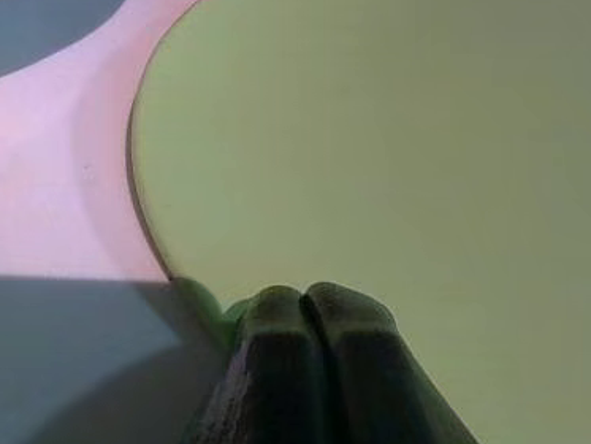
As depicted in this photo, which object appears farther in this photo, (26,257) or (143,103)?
(143,103)

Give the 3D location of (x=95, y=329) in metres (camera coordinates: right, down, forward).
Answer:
(-0.033, 0.018, 0.104)

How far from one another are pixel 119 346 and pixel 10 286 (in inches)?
0.87

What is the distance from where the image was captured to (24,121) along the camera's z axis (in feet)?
0.435

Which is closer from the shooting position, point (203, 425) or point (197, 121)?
point (203, 425)

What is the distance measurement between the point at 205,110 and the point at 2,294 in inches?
2.46

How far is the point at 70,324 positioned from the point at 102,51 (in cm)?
7.9

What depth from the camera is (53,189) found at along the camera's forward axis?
0.122 meters

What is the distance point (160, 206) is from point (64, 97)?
0.040 metres

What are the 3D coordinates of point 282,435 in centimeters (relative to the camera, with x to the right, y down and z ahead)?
(-0.1, 2.1, 6.0)

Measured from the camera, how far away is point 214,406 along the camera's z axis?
0.242ft

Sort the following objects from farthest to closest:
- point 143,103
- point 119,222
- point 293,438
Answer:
1. point 143,103
2. point 119,222
3. point 293,438

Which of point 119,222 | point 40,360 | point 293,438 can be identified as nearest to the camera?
point 293,438

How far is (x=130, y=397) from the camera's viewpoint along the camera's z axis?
97mm

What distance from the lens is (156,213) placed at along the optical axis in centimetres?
12.1

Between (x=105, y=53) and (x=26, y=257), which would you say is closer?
(x=26, y=257)

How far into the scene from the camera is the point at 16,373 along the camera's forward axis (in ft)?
0.312

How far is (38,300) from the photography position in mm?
105

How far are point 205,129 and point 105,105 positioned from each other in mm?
23

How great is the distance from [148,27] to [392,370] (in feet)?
0.419

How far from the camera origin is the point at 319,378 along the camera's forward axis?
0.069m

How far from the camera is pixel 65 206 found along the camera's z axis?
12.0 cm

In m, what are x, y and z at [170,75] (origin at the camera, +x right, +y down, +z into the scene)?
(-0.030, -0.035, 0.154)
